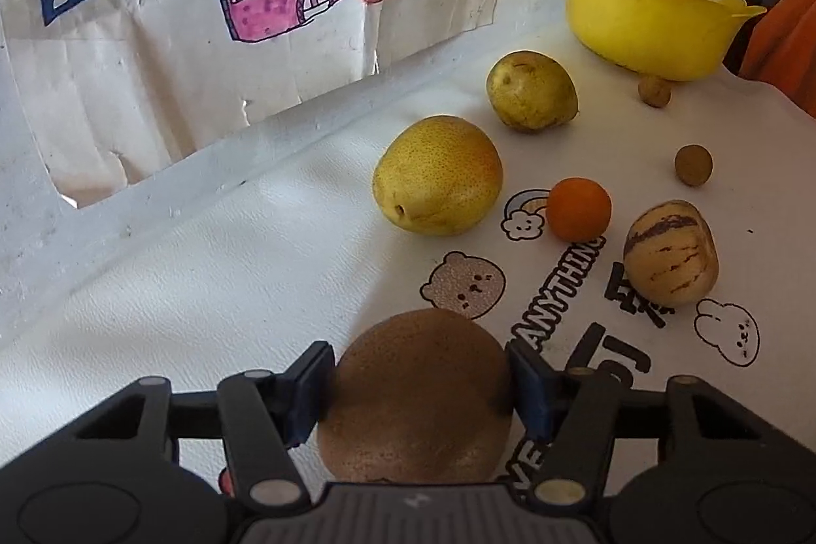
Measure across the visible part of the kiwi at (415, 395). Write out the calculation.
Physical span ≈ 4.8 cm
Opposite edges: (330, 394), (511, 397)
Apparent span = √((511 - 330)² + (397 - 394)²) = 181 px
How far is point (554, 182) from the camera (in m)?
0.275
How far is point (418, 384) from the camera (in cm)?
11.8
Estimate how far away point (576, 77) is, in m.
0.392
